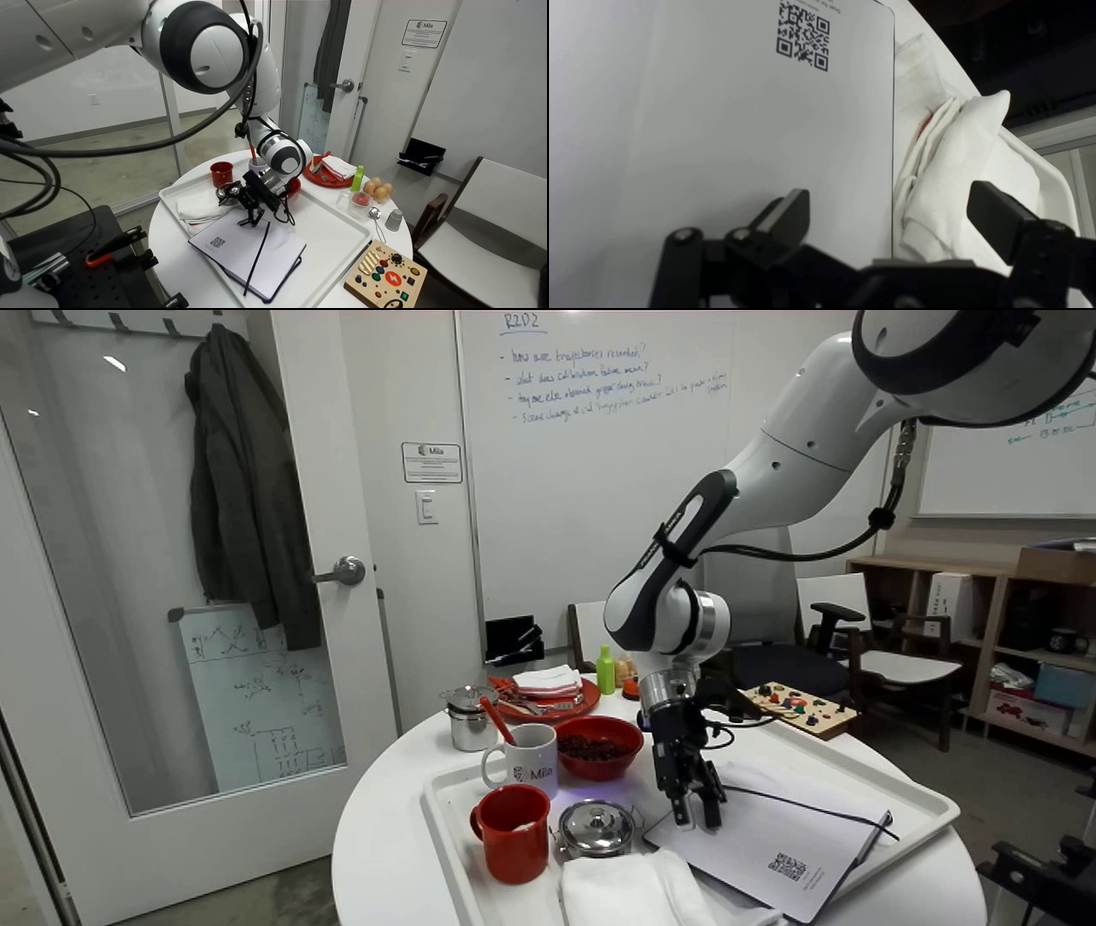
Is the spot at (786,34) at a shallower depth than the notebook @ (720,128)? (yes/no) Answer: No
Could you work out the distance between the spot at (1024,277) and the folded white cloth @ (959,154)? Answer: Approximately 14.7 centimetres
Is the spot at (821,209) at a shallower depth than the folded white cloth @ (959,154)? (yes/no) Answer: Yes
